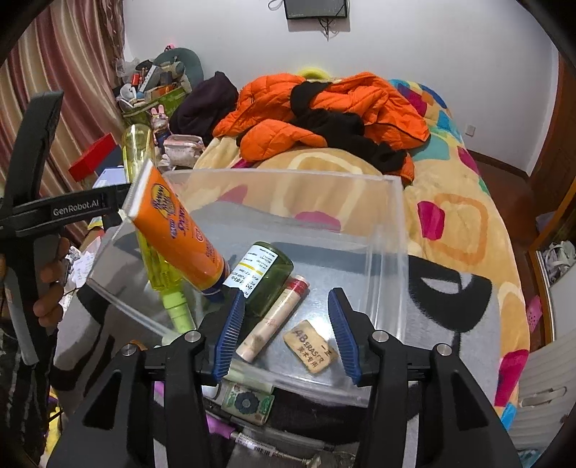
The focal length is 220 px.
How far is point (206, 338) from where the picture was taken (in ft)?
0.250

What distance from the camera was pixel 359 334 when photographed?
0.258ft

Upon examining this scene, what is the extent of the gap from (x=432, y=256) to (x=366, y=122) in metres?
0.383

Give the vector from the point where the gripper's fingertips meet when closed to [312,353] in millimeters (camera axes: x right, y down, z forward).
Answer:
(20, 48, 19)

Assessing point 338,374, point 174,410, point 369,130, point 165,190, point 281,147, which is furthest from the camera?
point 369,130

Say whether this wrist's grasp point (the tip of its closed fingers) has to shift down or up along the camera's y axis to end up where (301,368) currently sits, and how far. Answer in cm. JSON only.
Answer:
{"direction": "down", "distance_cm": 6.5}

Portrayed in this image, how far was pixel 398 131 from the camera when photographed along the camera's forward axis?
0.495 meters

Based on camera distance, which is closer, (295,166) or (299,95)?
(295,166)

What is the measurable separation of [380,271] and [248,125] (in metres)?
0.628

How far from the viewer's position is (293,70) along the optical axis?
4.245 feet

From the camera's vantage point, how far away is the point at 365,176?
171 millimetres

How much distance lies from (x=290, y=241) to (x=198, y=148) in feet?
2.449

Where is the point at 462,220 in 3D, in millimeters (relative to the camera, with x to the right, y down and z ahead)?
(395, -42, 372)

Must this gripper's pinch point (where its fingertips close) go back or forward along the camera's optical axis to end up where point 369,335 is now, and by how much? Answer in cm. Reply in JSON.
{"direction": "back", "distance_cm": 5.3}

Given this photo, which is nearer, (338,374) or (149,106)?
(338,374)

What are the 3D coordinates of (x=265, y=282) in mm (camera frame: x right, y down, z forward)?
(-13, 33, 166)

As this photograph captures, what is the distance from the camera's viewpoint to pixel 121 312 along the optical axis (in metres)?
0.199

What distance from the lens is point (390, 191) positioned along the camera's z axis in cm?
16.4

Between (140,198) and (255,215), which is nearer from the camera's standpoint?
(140,198)

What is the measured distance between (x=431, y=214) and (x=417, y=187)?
0.096 metres

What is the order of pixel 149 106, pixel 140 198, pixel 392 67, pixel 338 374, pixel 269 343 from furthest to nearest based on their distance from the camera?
1. pixel 149 106
2. pixel 392 67
3. pixel 269 343
4. pixel 338 374
5. pixel 140 198

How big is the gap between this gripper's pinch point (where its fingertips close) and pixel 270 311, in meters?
0.048

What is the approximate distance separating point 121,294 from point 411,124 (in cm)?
80.9

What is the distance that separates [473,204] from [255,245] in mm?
508

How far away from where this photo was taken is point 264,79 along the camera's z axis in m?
0.612

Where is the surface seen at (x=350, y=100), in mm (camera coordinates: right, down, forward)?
(181, -376, 503)

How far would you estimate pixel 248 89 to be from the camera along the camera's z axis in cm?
65.9
